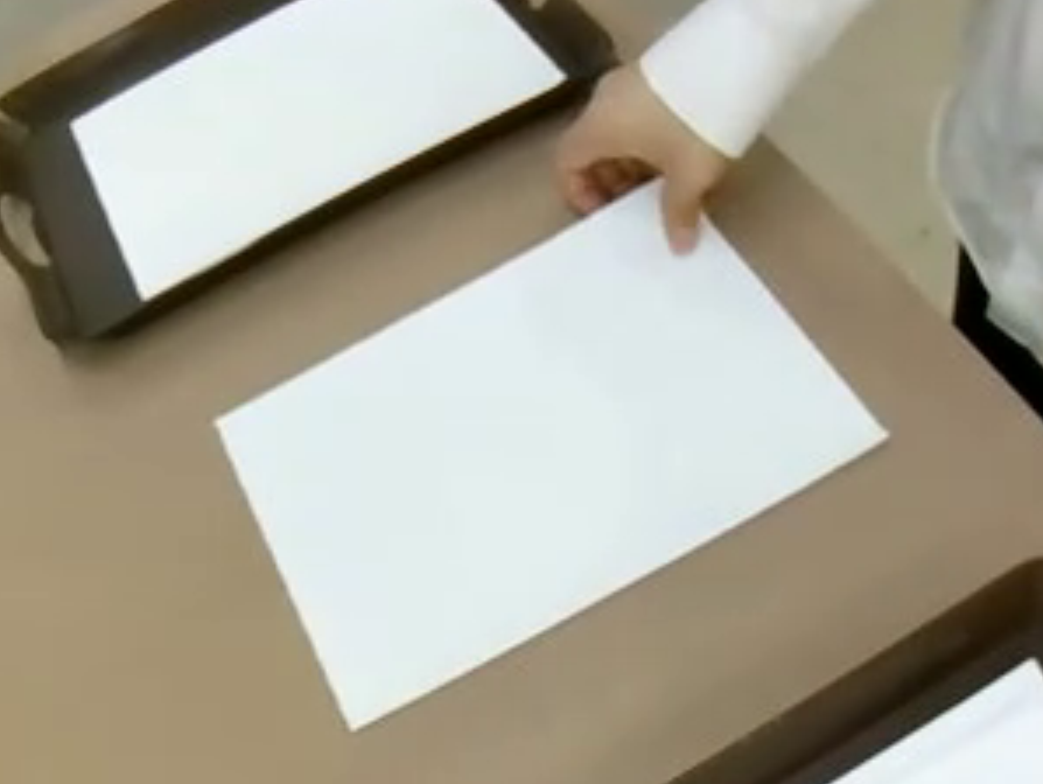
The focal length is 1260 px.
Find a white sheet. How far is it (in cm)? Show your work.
Location: (614, 400)
Opposite edges: (285, 577), (780, 308)
Size in pixels = sqrt((780 - 285)**2 + (577 - 308)**2) = 563 px
Real size ~ 29.1 cm
Distance = focal length * real size / size in pixels = 1260 * 29.1 / 563 = 65.1 cm
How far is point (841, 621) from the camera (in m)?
0.56
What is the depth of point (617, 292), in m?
0.67
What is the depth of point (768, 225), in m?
0.67
